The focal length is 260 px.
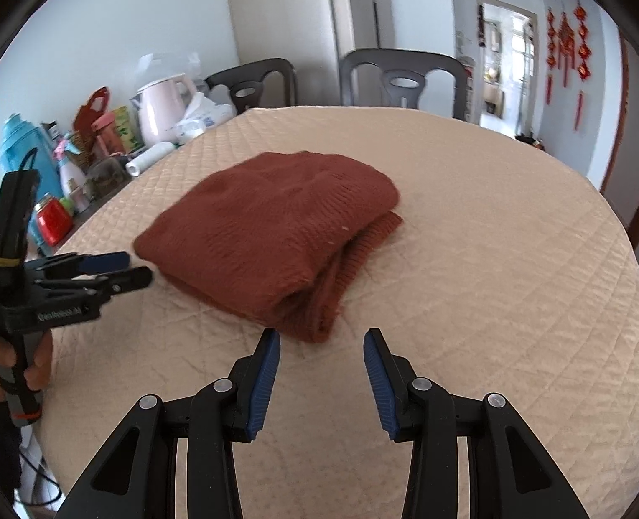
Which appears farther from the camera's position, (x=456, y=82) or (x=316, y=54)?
(x=316, y=54)

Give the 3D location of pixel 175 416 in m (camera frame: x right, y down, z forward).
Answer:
(-0.046, 0.050, 0.062)

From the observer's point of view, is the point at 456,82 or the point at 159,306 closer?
the point at 159,306

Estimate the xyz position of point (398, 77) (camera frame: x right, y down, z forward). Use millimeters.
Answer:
(243, -566, 625)

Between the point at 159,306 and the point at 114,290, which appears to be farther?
the point at 159,306

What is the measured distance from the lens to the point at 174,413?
0.063m

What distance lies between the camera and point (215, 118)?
1.881 ft

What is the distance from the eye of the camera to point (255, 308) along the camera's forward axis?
0.422 ft

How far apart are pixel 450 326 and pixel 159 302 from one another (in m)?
0.214

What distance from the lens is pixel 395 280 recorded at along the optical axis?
17.2 cm

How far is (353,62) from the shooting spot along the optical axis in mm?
636

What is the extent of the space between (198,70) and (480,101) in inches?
120.12

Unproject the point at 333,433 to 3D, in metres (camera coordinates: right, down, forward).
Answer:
(0.007, 0.085, 0.105)

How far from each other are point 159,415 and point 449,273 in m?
0.187

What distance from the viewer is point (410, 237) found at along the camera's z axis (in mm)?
201

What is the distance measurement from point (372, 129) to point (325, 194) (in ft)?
1.038

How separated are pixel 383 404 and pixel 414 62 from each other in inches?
33.75

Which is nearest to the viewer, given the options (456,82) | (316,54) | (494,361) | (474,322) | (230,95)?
(494,361)

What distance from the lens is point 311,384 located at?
126 millimetres

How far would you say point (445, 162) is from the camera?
11.88 inches

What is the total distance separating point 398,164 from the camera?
0.988ft

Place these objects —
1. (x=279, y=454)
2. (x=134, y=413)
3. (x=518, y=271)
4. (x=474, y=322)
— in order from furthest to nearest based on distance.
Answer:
1. (x=518, y=271)
2. (x=474, y=322)
3. (x=279, y=454)
4. (x=134, y=413)

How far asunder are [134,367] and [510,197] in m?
0.398
